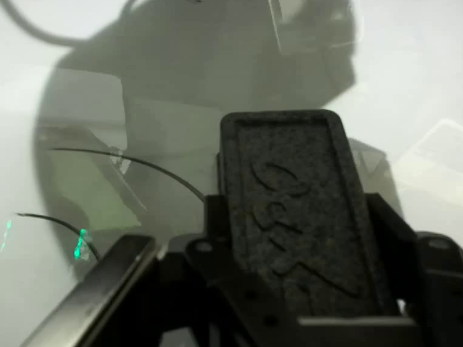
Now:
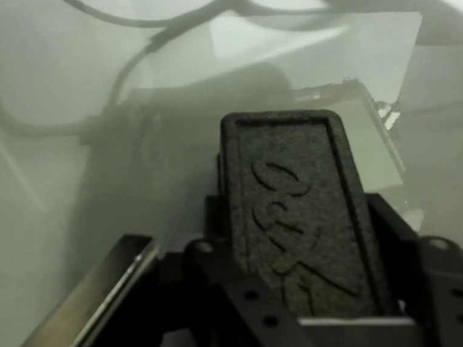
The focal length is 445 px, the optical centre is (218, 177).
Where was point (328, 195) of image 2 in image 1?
moved
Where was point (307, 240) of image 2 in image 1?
moved
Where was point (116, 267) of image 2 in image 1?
on the gripper
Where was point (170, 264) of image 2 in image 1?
on the gripper
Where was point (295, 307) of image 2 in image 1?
moved
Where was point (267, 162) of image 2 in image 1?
moved
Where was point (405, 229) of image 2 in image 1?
on the gripper
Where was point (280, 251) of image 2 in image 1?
moved
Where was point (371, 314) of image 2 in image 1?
on the gripper
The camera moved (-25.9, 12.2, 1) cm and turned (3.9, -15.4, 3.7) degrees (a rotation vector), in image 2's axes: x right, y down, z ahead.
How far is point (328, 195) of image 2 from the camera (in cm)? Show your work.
Same point in image 1: it moved, so can't triangulate
Depth by eye ≈ 15.7 cm
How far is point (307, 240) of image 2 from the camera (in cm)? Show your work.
Same point in image 1: it moved, so can't triangulate
Depth by eye ≈ 14.4 cm
